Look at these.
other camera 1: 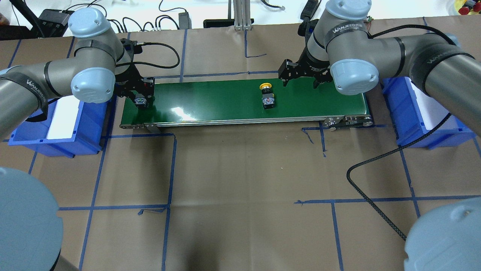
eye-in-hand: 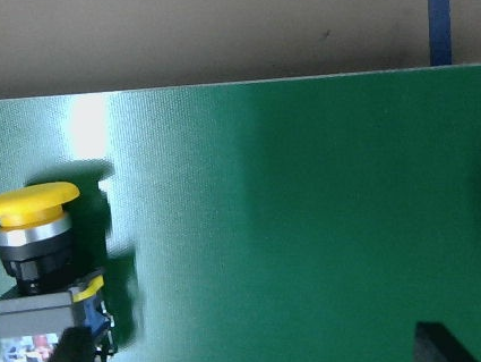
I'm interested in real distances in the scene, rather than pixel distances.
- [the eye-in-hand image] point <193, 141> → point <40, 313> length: 9.0 centimeters
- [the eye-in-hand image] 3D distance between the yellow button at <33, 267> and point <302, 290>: 10.8 centimeters
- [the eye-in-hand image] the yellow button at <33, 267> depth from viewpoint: 21.0 centimeters
